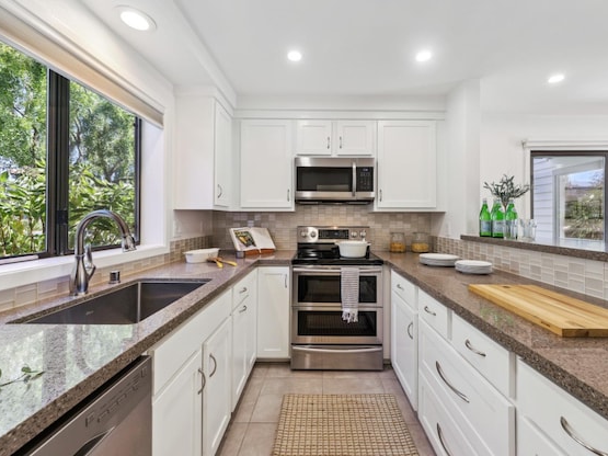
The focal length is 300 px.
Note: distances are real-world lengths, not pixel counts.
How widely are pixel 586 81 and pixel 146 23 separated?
3.25 m

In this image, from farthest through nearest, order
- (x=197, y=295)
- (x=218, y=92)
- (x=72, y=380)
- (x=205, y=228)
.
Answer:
(x=205, y=228) > (x=218, y=92) > (x=197, y=295) > (x=72, y=380)

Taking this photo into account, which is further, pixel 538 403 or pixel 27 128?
pixel 27 128

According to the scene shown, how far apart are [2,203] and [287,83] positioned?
2.00 meters

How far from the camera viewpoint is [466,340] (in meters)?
1.11

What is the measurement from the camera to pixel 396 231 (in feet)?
9.98

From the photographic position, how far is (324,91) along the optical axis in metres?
2.66

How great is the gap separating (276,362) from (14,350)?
6.47 feet

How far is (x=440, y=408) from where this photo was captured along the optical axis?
4.37ft

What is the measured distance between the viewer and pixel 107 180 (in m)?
1.90

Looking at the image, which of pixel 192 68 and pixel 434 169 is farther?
pixel 434 169

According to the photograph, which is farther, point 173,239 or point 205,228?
point 205,228

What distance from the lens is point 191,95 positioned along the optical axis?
93.8 inches

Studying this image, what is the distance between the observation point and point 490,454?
0.92 metres

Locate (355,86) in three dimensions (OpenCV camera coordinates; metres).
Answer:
(0.45, -1.22, 2.52)

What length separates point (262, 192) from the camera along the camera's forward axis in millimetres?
2847

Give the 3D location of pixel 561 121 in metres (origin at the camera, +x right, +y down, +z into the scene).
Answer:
(2.90, -1.20, 3.15)

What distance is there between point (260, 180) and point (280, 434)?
2013 millimetres

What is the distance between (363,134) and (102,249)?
2225mm

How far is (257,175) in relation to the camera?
2.84m

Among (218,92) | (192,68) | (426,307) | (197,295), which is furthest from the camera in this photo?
(218,92)

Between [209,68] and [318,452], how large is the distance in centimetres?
248

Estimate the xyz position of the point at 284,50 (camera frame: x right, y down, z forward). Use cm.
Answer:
(-13, -121, 203)
